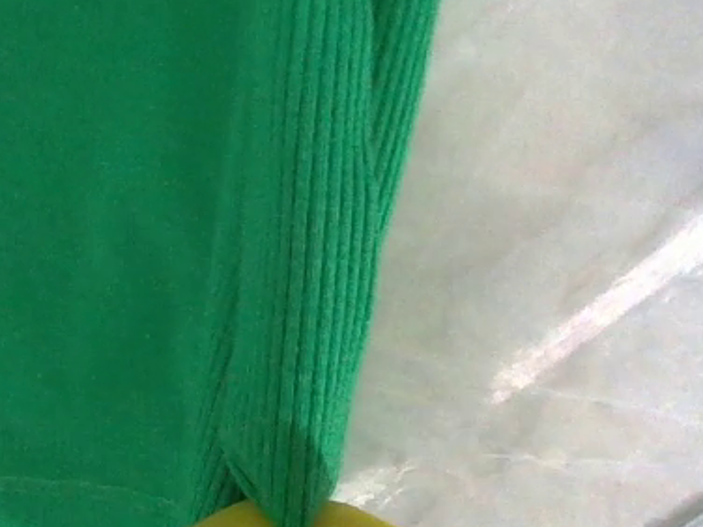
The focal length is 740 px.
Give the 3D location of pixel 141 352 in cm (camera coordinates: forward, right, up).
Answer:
(12.8, -3.8, -1.6)

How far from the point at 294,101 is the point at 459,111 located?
0.041m

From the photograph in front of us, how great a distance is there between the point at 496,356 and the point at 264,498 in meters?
0.060

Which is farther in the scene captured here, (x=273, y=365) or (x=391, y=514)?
(x=391, y=514)

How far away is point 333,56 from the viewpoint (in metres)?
0.096

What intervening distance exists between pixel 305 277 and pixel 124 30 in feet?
0.202

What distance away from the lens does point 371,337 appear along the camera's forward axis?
0.433 ft

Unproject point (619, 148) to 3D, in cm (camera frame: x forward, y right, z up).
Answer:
(12.7, 4.5, 1.9)

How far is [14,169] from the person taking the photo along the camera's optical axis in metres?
0.126

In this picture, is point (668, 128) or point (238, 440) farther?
point (668, 128)

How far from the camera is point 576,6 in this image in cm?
12.4

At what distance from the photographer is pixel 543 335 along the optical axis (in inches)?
5.20

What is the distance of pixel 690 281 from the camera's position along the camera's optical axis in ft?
0.429

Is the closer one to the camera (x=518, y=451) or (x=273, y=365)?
(x=273, y=365)

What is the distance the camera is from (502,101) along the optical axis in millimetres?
126

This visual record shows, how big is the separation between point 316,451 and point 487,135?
0.213 ft

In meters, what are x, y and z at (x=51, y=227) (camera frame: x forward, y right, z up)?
(0.127, -0.054, 0.007)

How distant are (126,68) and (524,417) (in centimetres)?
9.3

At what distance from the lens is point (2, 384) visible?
130mm

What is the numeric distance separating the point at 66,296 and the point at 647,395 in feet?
0.345

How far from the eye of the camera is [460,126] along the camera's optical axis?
0.127 meters
